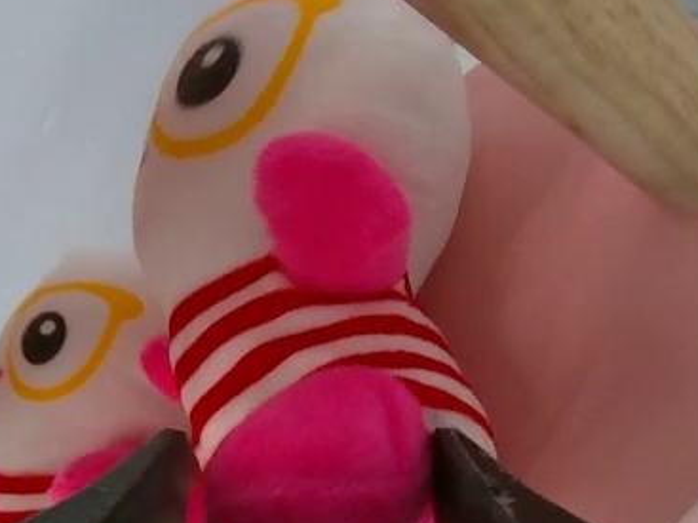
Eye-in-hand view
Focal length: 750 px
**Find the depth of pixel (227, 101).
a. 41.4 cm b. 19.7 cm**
b

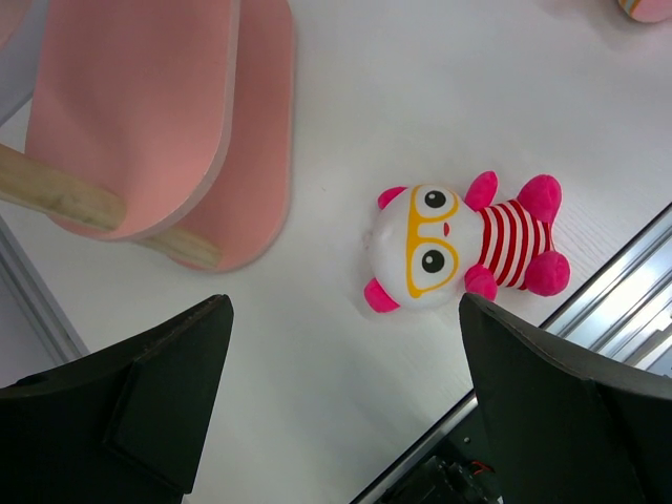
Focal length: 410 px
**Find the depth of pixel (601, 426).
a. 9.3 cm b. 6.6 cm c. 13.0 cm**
b

